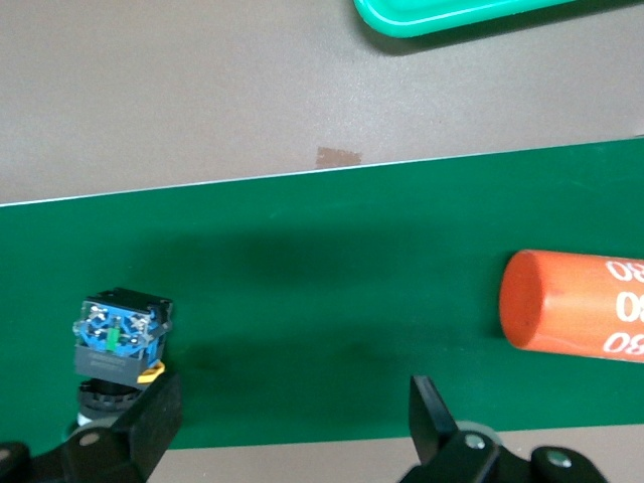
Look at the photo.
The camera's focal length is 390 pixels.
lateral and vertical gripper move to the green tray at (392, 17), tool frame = 51 mm right / 182 mm up
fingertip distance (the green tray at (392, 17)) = 205 mm
